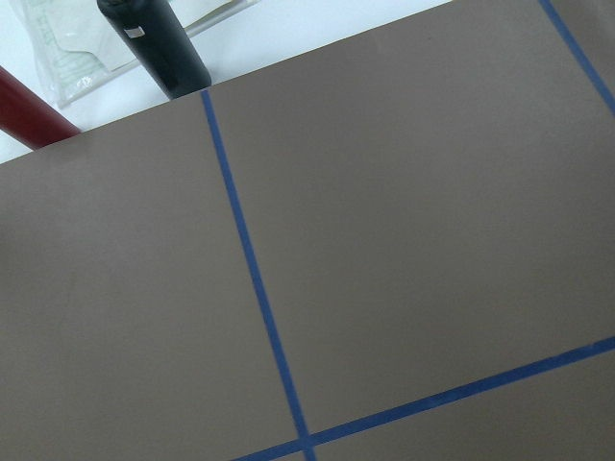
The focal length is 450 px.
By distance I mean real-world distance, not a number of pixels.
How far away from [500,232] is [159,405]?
356 millimetres

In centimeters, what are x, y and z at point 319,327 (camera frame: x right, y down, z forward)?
(1.1, 8.7, 41.4)

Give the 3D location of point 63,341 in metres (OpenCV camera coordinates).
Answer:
(-0.249, 0.111, 0.455)

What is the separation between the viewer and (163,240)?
1.534 feet

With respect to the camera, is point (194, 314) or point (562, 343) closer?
point (562, 343)

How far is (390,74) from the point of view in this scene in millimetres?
479

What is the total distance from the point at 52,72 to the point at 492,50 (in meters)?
0.60

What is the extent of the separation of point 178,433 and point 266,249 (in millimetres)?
188

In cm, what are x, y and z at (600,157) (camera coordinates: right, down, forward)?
(27.4, -7.1, 41.7)

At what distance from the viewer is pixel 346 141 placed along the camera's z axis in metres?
0.47

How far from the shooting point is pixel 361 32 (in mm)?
549

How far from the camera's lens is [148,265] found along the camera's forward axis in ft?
1.52

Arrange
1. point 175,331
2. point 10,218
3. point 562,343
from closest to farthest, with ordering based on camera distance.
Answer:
point 562,343 → point 175,331 → point 10,218

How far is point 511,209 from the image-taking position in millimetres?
417

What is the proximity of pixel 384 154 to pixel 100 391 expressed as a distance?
1.198ft

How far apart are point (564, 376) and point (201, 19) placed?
1.988ft

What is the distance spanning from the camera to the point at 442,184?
1.429ft

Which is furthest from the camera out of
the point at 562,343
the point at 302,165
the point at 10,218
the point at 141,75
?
the point at 141,75

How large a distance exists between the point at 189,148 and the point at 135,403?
0.27 meters

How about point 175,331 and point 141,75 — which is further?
point 141,75

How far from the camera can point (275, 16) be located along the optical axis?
594 mm

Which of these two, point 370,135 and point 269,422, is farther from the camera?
point 370,135

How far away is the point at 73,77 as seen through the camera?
0.64 meters
